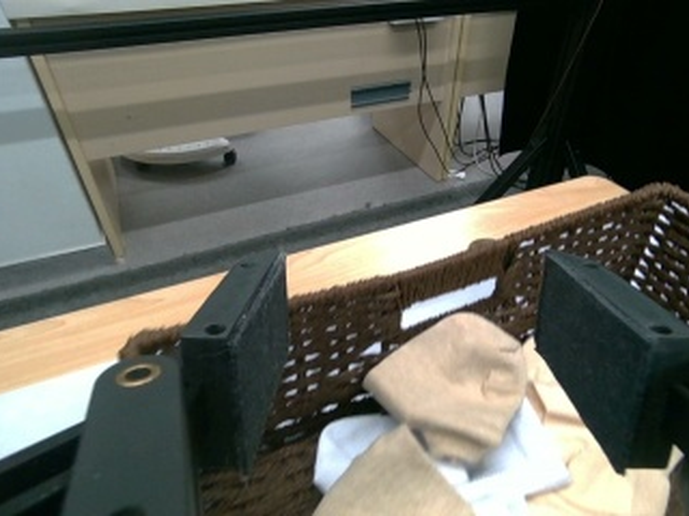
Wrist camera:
What's the distance to the beige cloths at <446, 381> from the camera position?
A) 5.4 in
B) 11.7 in
B) 11.7 in
Can you tell me which is farther away, point <504, 50> or point <558, 119>?
A) point <504, 50>
B) point <558, 119>
A) point <504, 50>
From this vantage point, how far off is point <132, 41>?
A) 22.4 in
B) 54.1 in
C) 14.5 in
D) 34.9 in
D) 34.9 in
